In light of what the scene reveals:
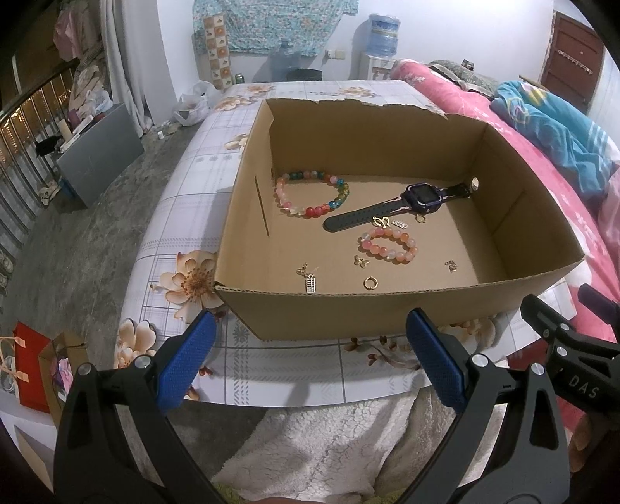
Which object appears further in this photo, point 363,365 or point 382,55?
point 382,55

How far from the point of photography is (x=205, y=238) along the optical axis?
0.829 ft

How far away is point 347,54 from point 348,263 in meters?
2.174

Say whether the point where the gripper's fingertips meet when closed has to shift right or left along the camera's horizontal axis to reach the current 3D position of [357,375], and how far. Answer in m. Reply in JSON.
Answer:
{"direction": "right", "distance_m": 0.038}

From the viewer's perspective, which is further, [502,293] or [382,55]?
[382,55]

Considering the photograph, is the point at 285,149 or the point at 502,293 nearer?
the point at 502,293

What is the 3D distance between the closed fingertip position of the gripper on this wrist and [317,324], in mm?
20

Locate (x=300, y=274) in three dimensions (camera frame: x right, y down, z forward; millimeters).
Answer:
(-11, 27, 230)

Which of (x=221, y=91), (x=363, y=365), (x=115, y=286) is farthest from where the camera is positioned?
(x=221, y=91)

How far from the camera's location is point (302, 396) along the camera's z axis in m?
0.167

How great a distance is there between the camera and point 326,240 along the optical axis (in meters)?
0.251

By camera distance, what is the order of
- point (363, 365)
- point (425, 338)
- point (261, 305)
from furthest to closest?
point (363, 365) > point (261, 305) > point (425, 338)

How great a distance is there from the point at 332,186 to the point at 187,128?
1566 millimetres

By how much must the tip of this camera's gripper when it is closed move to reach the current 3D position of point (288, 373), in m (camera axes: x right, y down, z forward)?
(-0.020, 0.071, 0.048)

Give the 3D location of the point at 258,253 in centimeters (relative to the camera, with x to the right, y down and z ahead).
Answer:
(-4.4, 0.5, 19.3)

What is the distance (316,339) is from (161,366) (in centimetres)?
14.4

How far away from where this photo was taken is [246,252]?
6.04 inches

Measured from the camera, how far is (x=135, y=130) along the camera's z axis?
1067mm

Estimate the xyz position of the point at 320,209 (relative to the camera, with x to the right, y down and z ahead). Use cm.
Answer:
(0.9, -4.2, 26.6)

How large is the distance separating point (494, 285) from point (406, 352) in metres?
0.111

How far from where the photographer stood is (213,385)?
0.167 metres

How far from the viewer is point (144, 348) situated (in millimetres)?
174

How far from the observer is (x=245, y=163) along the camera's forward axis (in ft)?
0.502

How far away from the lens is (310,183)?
0.983ft

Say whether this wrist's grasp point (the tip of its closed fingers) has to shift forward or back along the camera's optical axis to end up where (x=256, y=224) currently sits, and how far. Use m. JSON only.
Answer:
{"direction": "forward", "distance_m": 0.055}

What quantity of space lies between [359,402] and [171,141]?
1677mm

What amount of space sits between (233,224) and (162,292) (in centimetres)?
15.3
